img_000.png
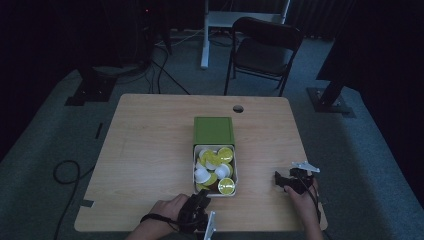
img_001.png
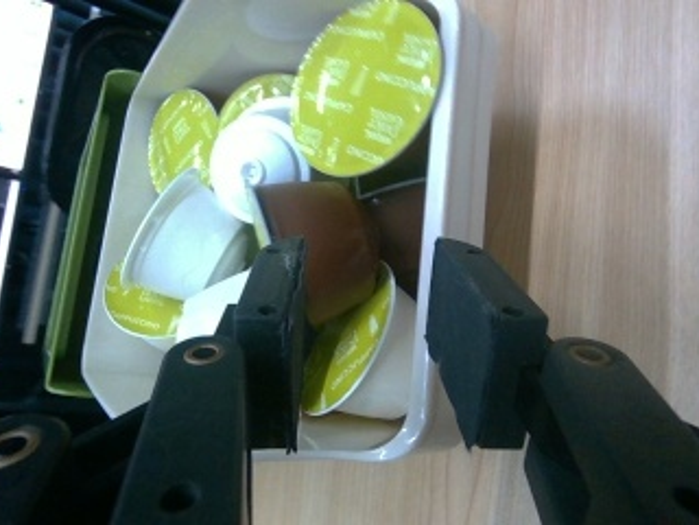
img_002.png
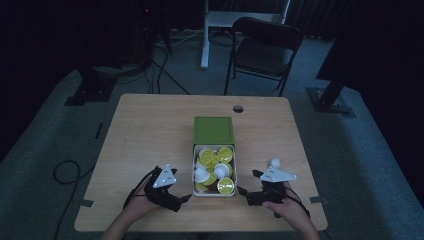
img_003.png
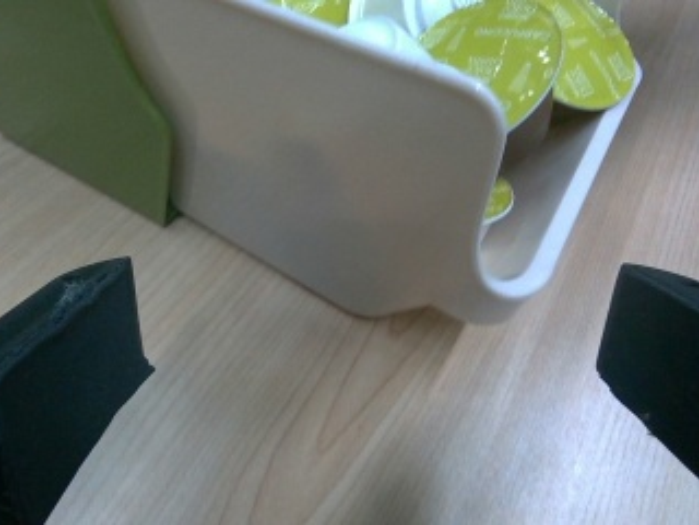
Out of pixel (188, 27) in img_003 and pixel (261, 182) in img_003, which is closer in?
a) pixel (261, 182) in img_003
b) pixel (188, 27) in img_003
b
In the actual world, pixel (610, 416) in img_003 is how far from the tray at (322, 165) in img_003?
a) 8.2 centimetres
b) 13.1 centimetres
b
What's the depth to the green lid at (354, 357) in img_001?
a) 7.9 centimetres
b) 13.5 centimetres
b
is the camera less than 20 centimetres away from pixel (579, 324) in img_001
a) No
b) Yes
b
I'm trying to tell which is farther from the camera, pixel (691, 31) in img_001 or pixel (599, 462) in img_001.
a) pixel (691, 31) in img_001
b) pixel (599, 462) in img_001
a
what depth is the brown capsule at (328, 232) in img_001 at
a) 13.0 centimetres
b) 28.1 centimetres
a
